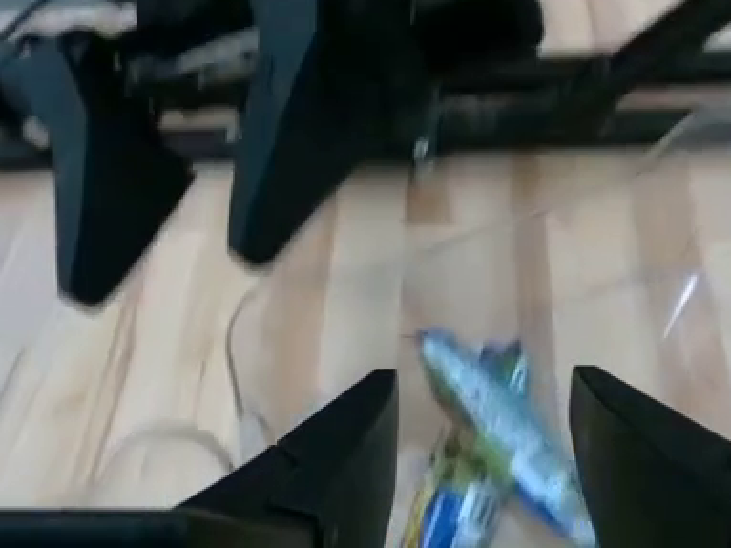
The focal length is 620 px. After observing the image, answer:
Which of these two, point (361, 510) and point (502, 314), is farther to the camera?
point (502, 314)

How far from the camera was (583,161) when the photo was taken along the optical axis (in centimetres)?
38.7

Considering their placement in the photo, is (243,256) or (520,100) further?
(520,100)

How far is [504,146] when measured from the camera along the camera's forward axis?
0.399m

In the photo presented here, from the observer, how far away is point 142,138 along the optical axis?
0.197 m

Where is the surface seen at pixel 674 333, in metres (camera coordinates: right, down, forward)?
(0.166, 0.032, 0.315)

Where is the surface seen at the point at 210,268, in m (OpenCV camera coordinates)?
(-0.095, -0.003, 0.397)

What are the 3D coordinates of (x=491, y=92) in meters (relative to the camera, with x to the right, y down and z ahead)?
(0.083, -0.118, 0.400)

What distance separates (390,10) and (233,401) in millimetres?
242

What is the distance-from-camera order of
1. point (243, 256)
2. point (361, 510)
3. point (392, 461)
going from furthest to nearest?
point (243, 256) → point (392, 461) → point (361, 510)

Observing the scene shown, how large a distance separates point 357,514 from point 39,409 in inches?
13.62

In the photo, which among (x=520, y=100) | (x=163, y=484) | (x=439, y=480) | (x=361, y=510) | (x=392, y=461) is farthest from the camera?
(x=520, y=100)

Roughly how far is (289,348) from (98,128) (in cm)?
19.5

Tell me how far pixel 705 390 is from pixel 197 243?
0.311 meters

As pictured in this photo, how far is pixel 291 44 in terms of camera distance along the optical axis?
14.7cm

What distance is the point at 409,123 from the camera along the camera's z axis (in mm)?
178

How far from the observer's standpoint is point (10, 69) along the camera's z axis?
0.194 metres

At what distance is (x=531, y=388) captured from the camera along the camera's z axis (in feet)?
1.030

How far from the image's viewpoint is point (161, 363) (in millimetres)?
366

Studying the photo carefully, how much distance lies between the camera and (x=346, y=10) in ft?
0.515

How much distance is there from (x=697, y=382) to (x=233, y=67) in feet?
0.859

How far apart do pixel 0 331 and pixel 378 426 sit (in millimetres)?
388

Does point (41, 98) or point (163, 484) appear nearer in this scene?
point (41, 98)
